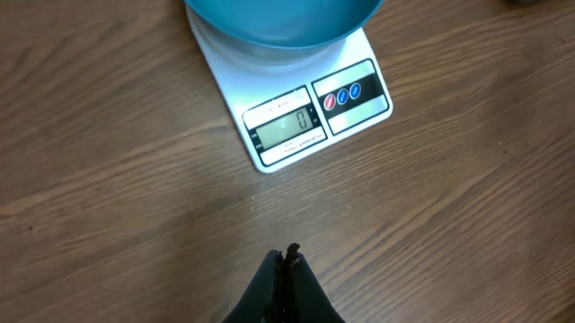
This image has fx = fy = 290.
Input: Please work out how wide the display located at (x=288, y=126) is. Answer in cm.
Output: Width-wise, the display located at (x=288, y=126) comes in at 2.2 cm.
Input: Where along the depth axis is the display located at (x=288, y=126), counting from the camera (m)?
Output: Measured from the camera, the display located at (x=288, y=126) is 0.272 m away.
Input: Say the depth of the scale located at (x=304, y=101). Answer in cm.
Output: The scale located at (x=304, y=101) sits 27.4 cm from the camera.
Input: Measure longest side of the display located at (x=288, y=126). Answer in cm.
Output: Taking its longest dimension, the display located at (x=288, y=126) measures about 5.1 cm.
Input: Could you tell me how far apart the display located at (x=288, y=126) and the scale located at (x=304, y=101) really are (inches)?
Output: Between the display located at (x=288, y=126) and the scale located at (x=304, y=101), the distance is 1.1 in.
